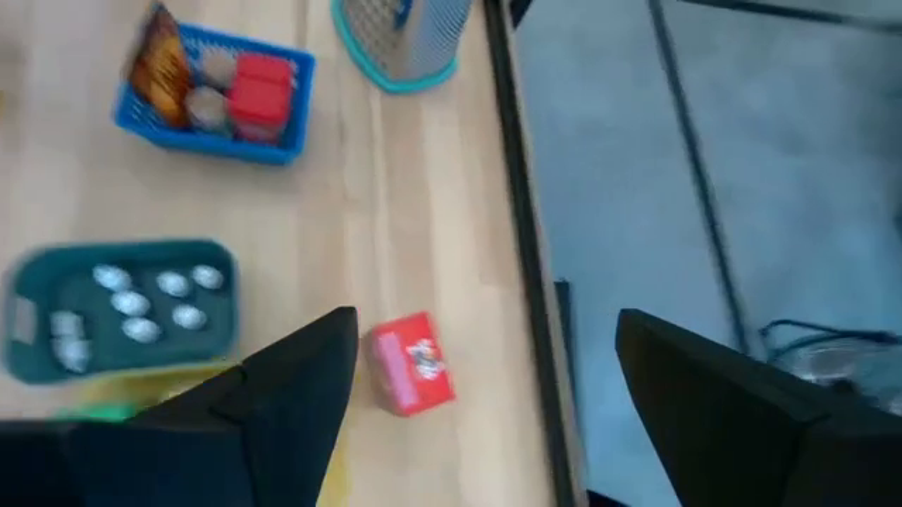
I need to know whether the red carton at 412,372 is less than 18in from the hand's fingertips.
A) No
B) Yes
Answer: B
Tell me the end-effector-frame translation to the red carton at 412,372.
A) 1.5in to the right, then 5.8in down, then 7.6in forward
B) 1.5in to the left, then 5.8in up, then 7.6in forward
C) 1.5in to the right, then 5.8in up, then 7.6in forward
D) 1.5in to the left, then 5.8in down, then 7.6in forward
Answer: D
